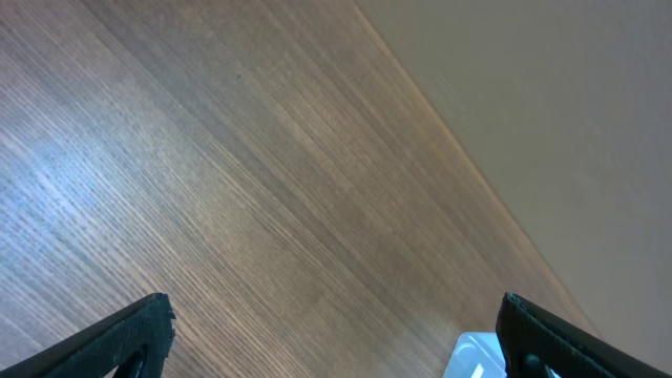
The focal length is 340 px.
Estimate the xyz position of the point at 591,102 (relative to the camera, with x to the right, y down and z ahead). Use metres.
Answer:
(0.260, -0.090, 0.345)

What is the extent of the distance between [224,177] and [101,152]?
0.086 metres

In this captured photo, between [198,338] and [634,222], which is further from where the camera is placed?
[634,222]

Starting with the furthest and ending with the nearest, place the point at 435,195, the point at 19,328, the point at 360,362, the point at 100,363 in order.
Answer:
the point at 435,195 > the point at 360,362 > the point at 19,328 > the point at 100,363

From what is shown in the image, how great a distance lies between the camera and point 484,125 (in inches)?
16.89

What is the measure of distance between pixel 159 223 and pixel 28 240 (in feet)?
0.233

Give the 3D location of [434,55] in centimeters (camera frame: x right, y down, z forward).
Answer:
(11.8, -16.5, 41.5)

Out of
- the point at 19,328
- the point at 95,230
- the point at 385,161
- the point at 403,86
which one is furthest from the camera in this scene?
the point at 403,86

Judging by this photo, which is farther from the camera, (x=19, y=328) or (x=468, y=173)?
(x=468, y=173)

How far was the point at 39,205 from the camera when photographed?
0.211 metres

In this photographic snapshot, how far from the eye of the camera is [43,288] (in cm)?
20.1

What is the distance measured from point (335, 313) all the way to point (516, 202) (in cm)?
31.4

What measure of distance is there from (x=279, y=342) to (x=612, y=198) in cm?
39.8

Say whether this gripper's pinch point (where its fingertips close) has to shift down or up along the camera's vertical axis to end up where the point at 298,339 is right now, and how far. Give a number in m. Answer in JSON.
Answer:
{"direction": "down", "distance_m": 0.086}

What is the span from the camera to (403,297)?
34.0 cm

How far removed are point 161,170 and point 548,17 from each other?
37.7 cm

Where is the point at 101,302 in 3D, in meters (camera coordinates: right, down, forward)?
(-0.150, 0.071, 0.214)

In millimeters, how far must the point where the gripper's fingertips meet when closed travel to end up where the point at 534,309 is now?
50

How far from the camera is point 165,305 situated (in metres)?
0.092

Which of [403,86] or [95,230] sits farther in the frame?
[403,86]

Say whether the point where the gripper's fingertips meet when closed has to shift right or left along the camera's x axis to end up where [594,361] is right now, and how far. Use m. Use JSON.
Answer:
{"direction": "right", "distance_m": 0.047}

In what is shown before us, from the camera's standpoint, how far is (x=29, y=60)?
0.757ft

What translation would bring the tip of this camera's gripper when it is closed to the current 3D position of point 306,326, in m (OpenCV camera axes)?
(-0.025, 0.078, 0.184)

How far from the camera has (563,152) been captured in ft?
1.281

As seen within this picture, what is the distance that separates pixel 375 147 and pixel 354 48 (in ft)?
0.414

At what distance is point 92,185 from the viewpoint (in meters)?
0.229

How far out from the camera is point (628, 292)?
44.5 centimetres
